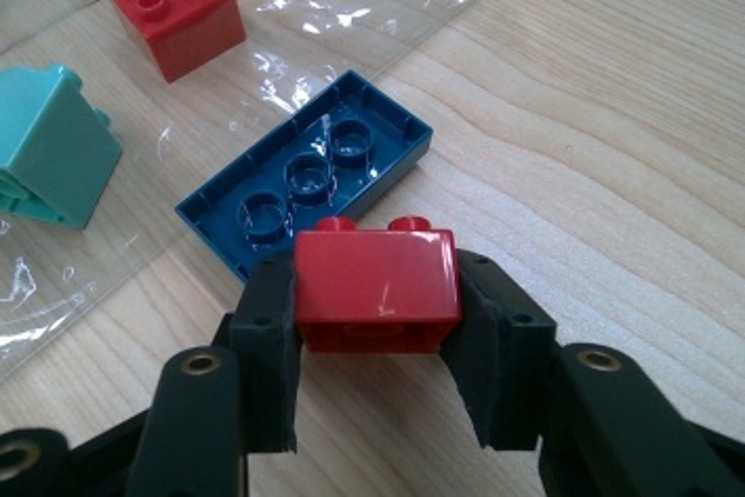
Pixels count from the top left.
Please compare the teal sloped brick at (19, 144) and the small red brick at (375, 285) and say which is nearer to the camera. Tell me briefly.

That's the small red brick.

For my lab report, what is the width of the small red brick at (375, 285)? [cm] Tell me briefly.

Around 2.7 cm, I'd say.

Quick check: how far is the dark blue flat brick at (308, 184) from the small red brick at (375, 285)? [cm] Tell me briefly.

5.4 cm or so.

